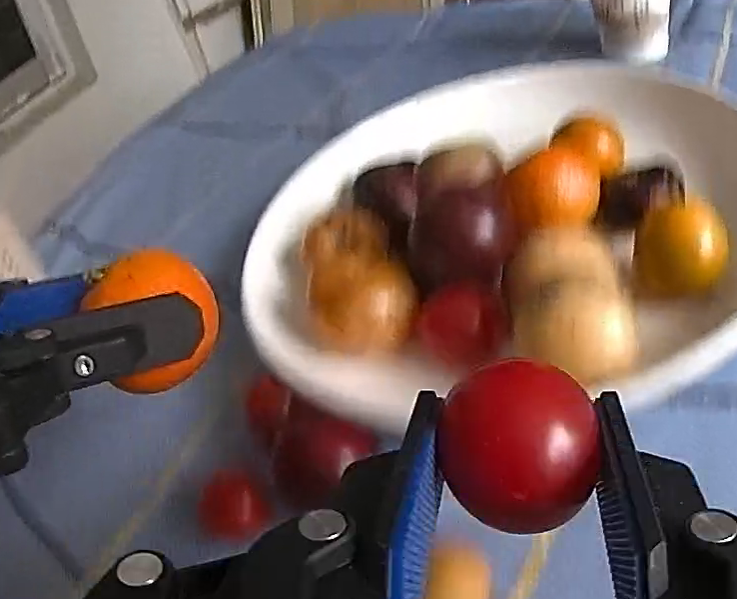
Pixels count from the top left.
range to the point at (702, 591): 6.2 cm
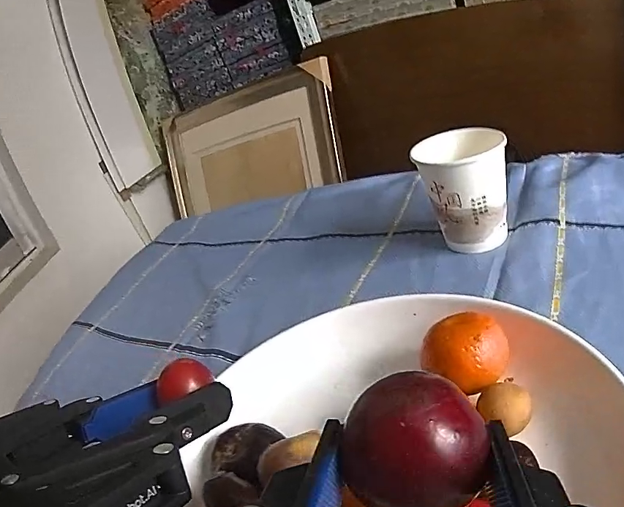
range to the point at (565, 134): 98.0 cm
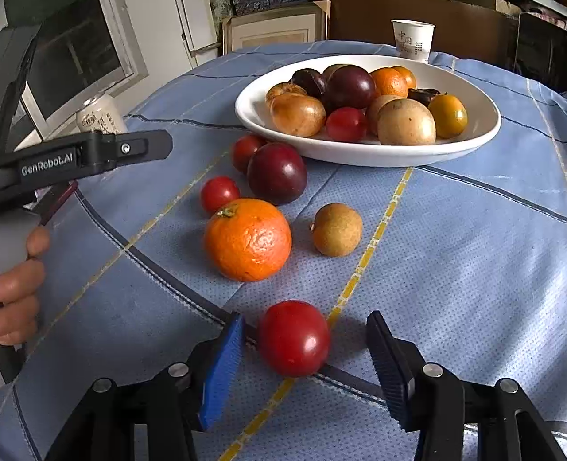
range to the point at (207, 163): 24.3 cm
